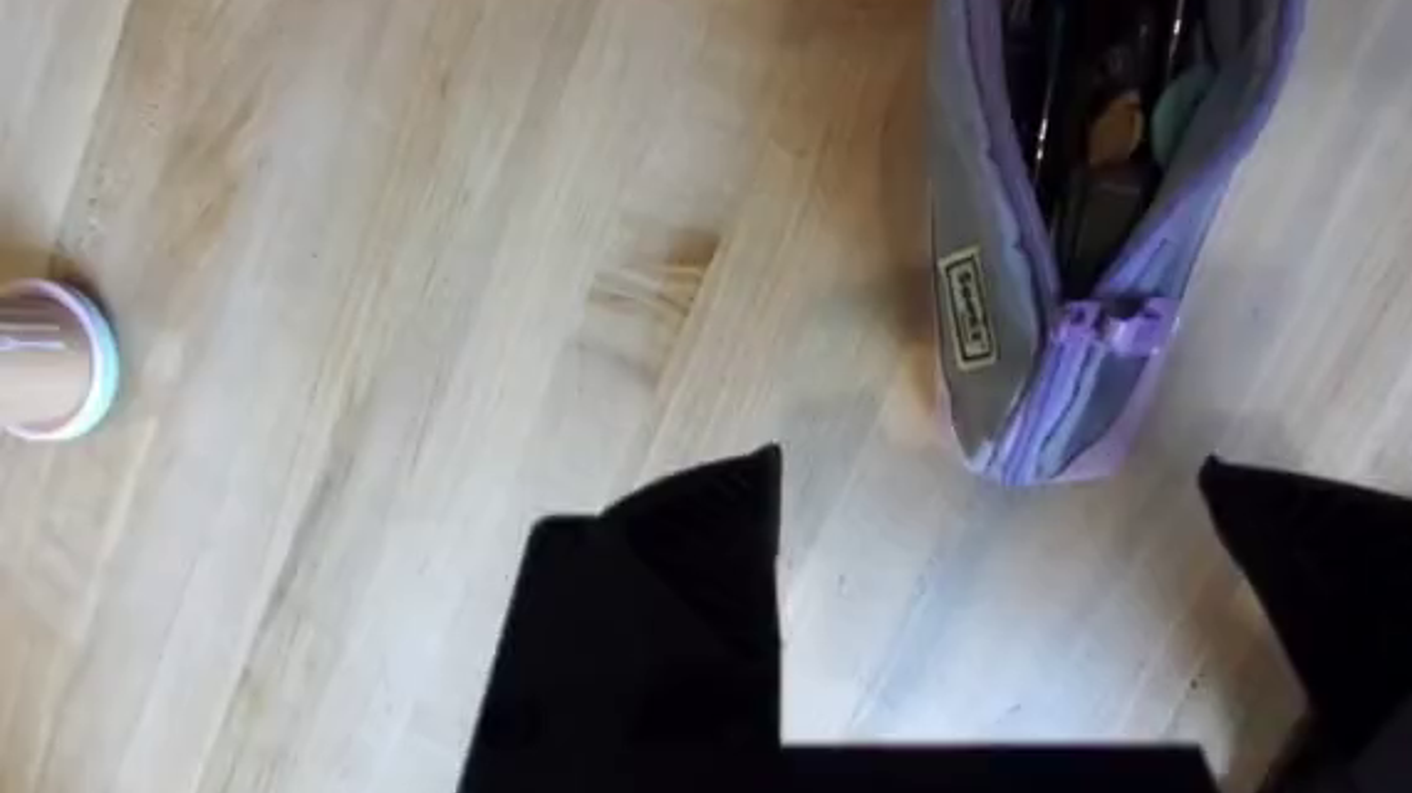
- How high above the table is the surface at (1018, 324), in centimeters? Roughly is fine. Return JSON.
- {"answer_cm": 7}
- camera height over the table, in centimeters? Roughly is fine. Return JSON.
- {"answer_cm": 37}
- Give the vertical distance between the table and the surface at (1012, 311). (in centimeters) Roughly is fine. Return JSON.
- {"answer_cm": 7}
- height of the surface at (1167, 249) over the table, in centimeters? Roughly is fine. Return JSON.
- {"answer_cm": 8}
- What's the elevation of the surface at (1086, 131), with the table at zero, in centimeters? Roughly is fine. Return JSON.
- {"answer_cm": 4}
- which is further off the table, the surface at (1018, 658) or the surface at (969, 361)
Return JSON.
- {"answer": "surface at (969, 361)"}
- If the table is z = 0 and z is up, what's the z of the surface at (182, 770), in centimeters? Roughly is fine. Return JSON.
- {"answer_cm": 0}
